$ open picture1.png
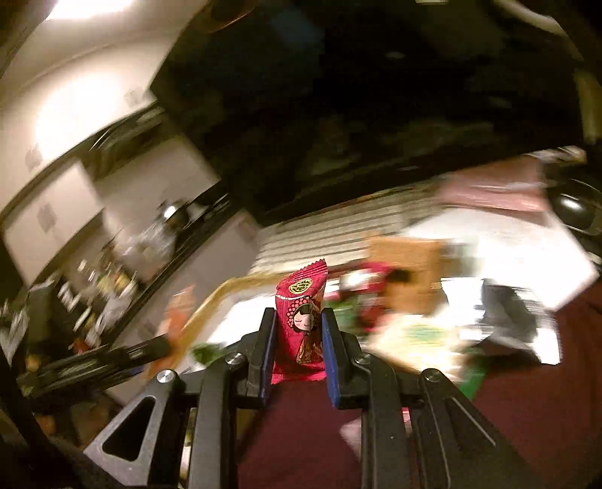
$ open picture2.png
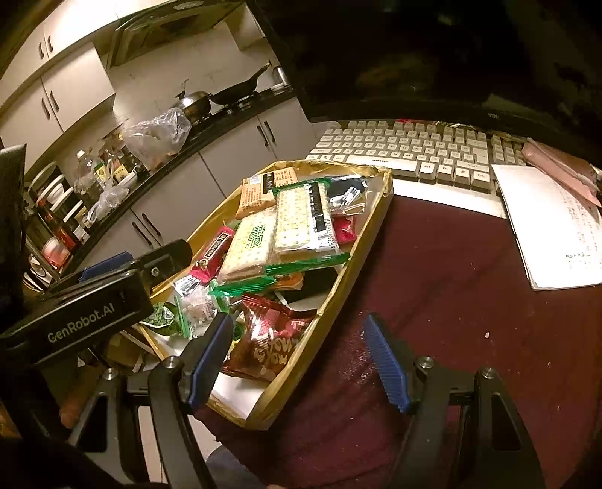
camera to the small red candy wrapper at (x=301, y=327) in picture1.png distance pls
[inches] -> ~4.2 in
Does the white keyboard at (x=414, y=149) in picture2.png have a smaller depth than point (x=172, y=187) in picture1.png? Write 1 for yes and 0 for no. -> 1
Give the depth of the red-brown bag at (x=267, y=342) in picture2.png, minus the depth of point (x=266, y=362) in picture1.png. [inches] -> 2.2 in
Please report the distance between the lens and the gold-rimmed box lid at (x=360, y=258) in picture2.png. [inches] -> ~7.5 in
